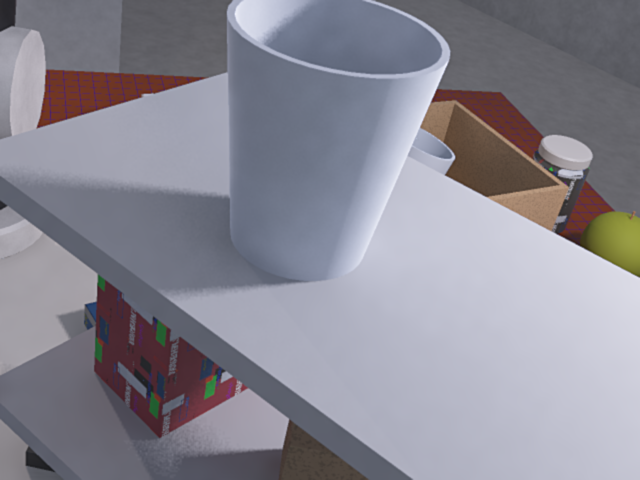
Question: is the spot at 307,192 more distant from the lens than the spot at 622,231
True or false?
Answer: False

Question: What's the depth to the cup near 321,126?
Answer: About 0.290 meters

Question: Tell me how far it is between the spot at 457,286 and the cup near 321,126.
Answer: About 0.107 meters

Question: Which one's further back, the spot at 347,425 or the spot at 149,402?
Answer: The spot at 149,402

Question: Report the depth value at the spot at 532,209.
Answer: About 0.859 meters

